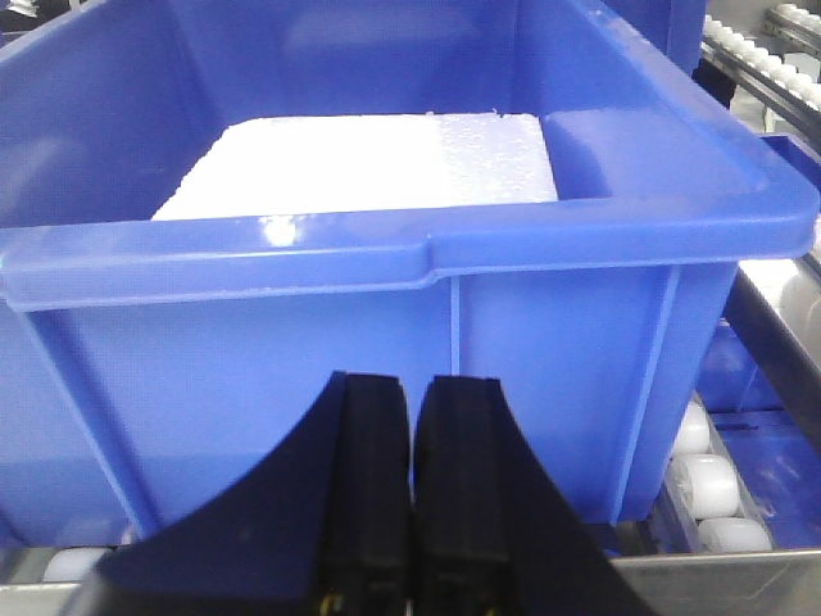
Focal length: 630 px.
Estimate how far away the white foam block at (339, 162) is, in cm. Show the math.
Physical span: about 24.5 cm
Endpoints: (192, 170), (547, 153)
Span in the image = sqrt((547 - 192)^2 + (170 - 153)^2) = 355 px
Depth = focal length * physical span / span in the image = 630 * 24.5 / 355 = 43.5 cm
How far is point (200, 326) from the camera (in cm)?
20.5
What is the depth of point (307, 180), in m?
0.412
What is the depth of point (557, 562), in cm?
7.2
